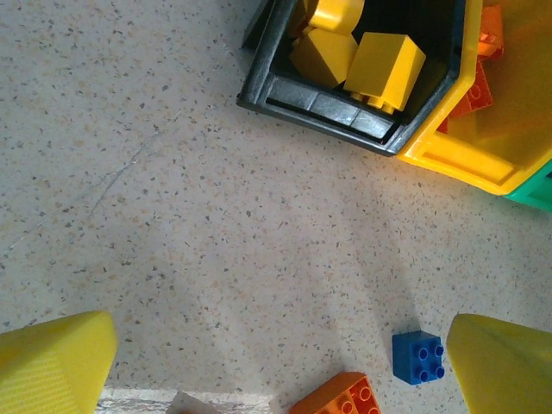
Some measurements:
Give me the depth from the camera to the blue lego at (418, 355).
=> 25.0 centimetres
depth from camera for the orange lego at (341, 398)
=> 22.2 centimetres
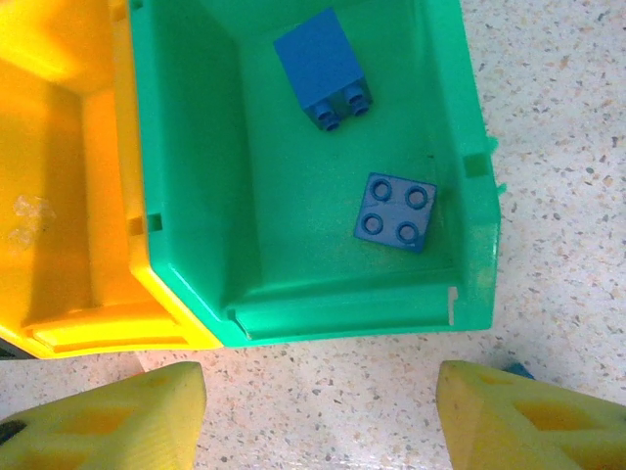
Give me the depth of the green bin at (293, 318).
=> 16.5 centimetres
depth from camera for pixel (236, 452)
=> 21.6 centimetres
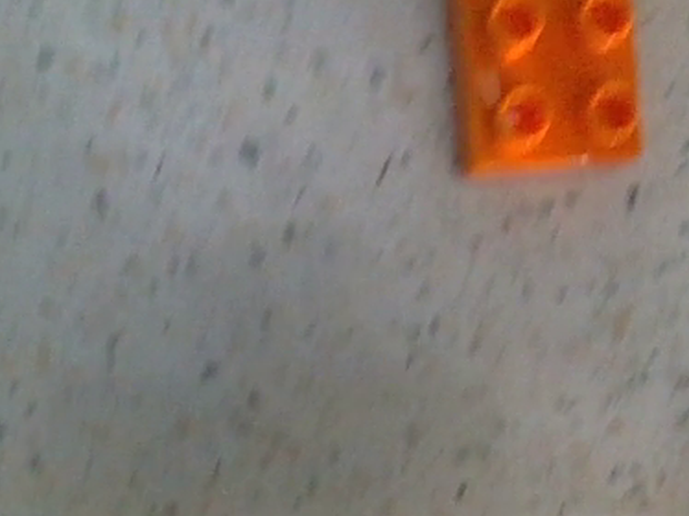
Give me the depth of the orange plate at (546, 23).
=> 12.7 centimetres
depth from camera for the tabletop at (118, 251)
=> 12.8 centimetres
